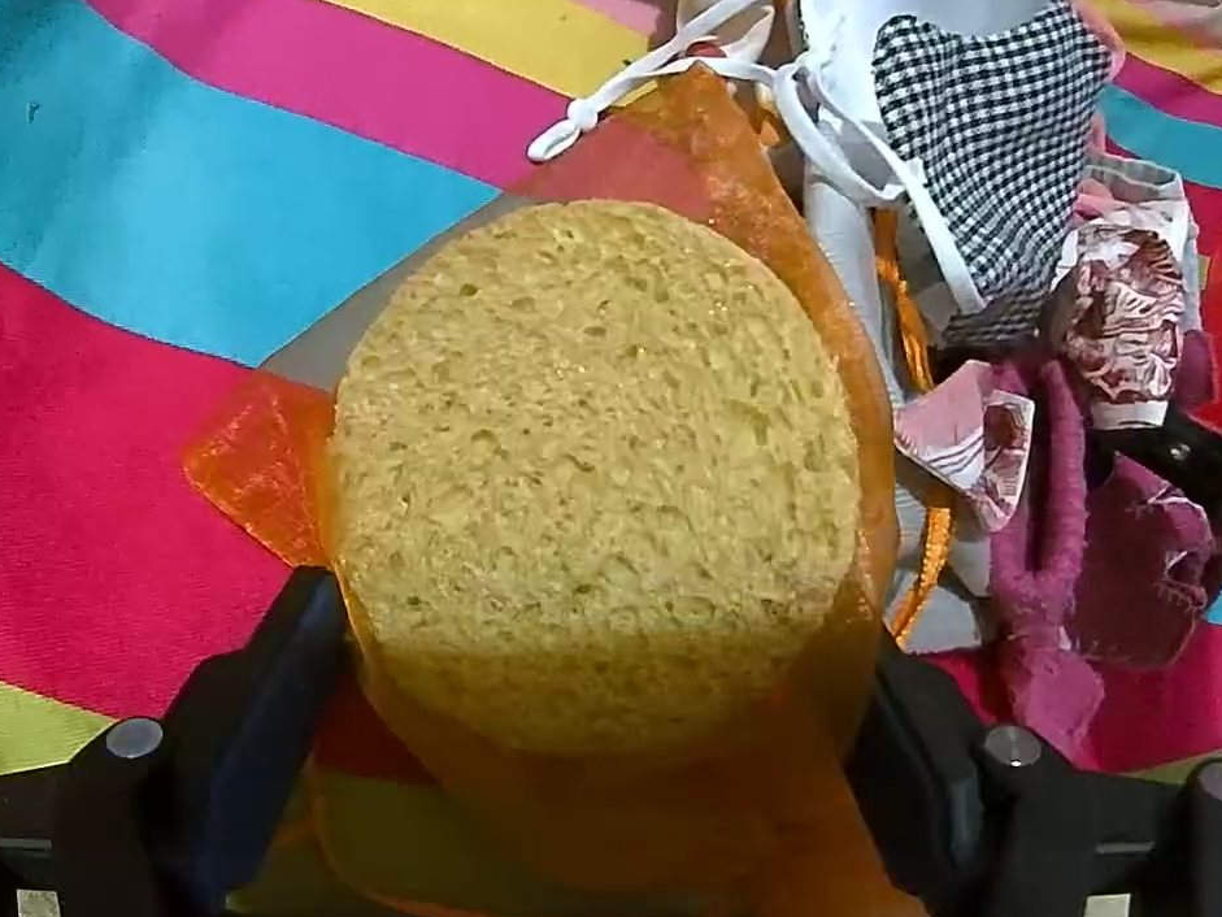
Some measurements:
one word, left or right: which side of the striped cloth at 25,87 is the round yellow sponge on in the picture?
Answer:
right
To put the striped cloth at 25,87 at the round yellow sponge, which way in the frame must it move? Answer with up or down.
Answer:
down
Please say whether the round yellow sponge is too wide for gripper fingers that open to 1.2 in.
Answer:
yep
